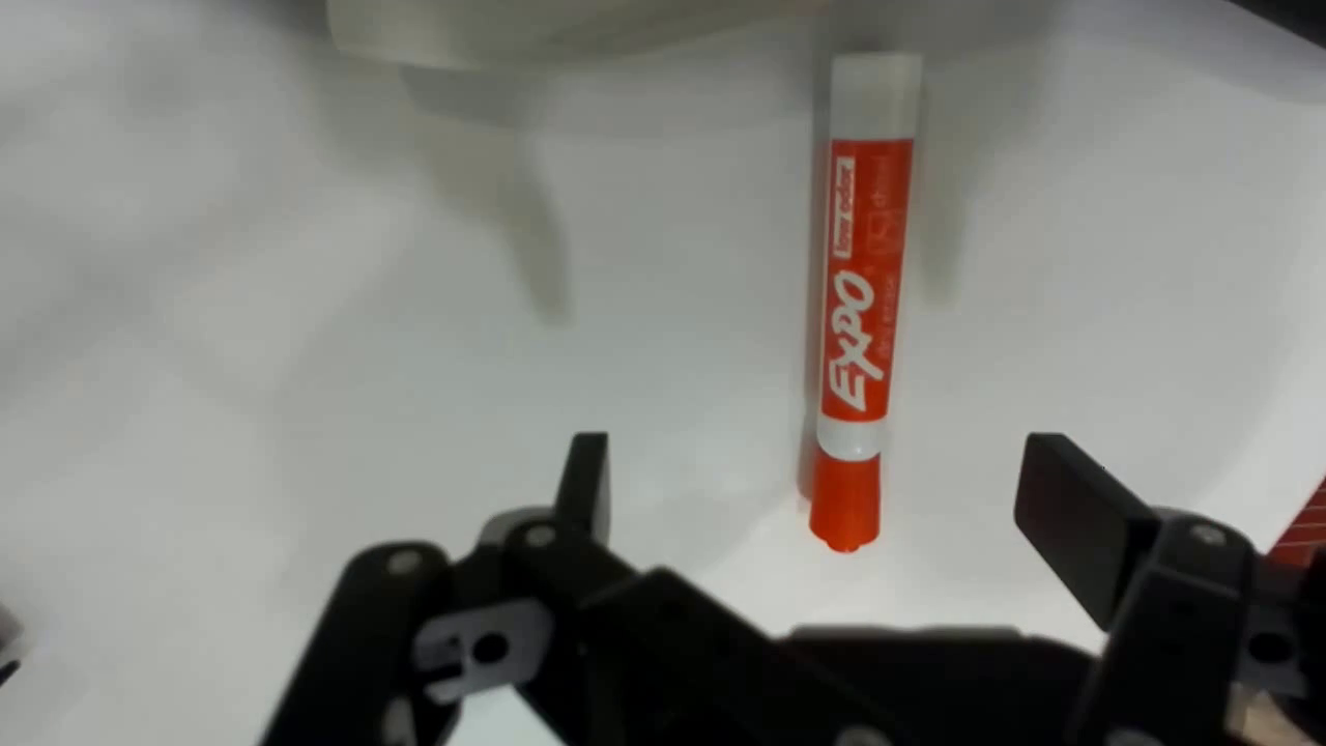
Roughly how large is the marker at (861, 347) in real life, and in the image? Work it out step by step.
Real size ≈ 12.0 cm
Opposite edges: (850, 551), (877, 53)
Apparent size = √((877 − 850)² + (551 − 53)²) = 499 px
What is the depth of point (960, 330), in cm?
19.0
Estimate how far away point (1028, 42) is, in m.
0.16
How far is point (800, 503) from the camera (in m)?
0.21
